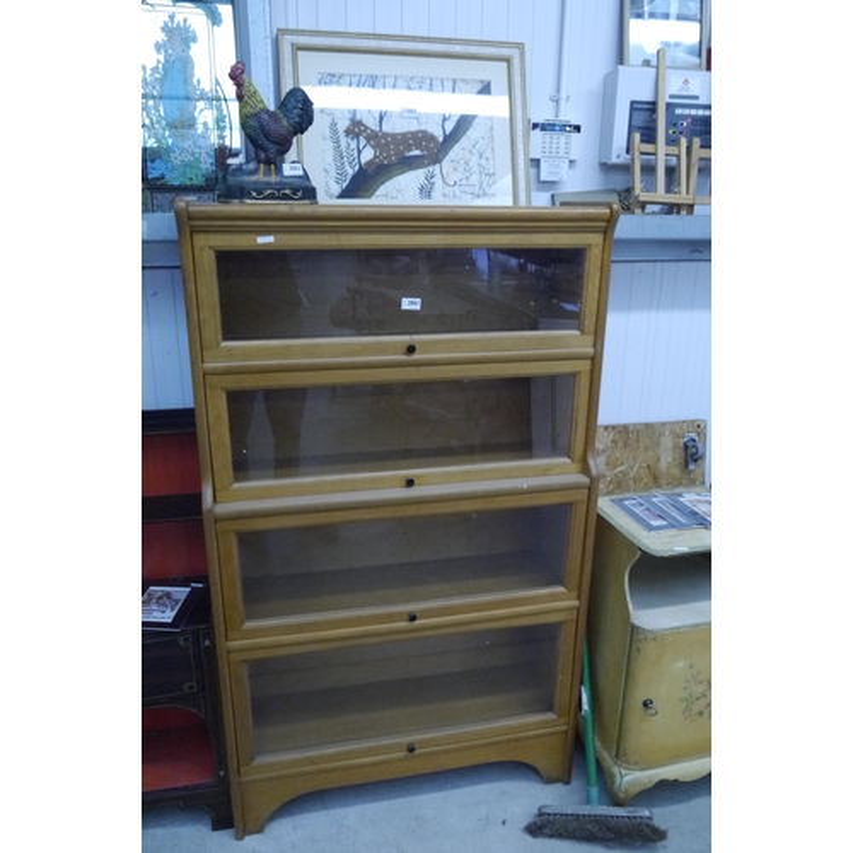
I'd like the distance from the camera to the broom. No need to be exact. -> ~2.4 m
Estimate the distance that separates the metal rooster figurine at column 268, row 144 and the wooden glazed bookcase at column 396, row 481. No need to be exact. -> ~0.8 m
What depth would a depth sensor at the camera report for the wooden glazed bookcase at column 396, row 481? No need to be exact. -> ~2.3 m
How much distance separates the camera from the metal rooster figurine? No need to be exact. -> ~2.2 m
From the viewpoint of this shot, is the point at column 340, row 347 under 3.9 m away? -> Yes
